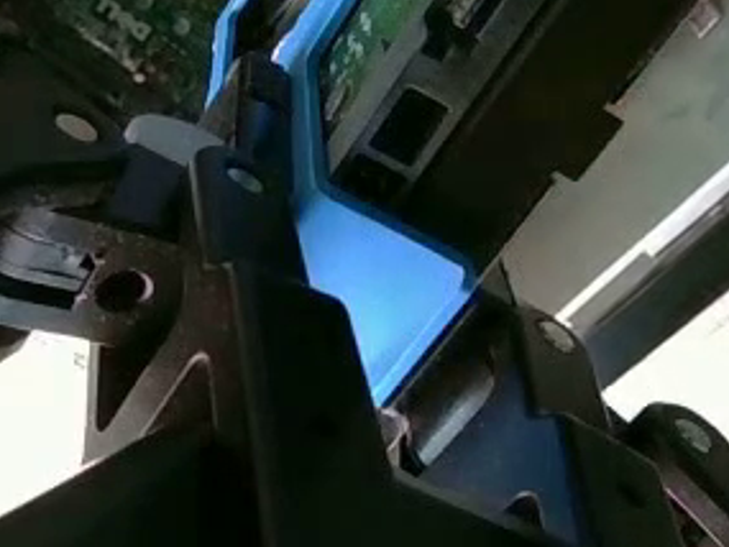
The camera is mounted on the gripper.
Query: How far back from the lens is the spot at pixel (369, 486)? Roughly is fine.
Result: approx. 8 cm
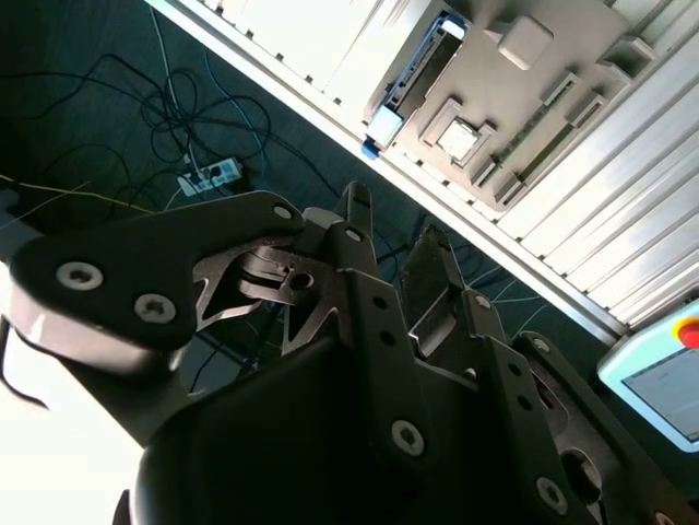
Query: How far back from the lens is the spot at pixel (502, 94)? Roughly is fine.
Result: approx. 45 cm
